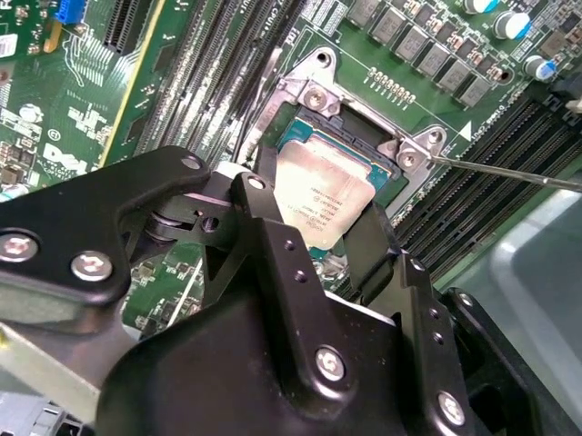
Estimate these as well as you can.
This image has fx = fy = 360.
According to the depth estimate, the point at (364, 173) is 5.9 inches from the camera.
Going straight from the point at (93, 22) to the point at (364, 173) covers 4.7 inches.
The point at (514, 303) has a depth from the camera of 6.1 inches.
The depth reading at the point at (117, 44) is 5.0 inches.
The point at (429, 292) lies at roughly 4.3 inches from the camera.
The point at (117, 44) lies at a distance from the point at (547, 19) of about 6.0 inches.
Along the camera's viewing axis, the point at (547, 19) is 4.9 inches out.
